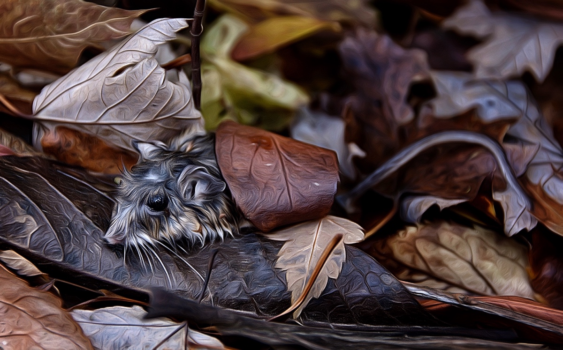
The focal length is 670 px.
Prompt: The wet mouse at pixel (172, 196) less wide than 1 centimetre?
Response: Nope

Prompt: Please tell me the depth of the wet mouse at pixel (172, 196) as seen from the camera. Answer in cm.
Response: 14.6

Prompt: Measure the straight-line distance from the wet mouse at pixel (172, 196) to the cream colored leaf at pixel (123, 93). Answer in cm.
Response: 2.7

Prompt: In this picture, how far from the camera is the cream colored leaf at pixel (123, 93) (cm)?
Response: 15.3

